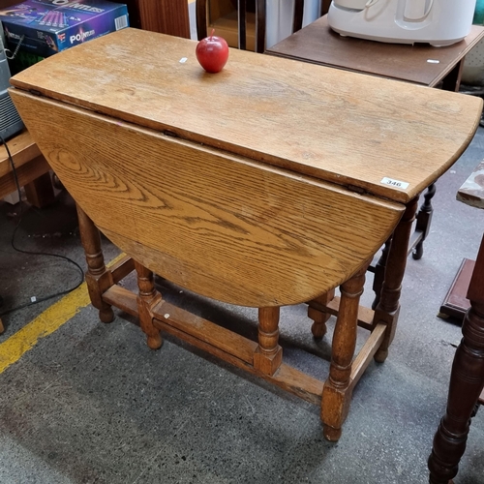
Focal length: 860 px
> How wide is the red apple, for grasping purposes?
Close to 0.2 ft.
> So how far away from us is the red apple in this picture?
About 6.2 ft.
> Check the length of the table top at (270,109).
I'd guess 3.0 ft.
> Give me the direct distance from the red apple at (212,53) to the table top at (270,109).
That's roughly 0.7 ft.
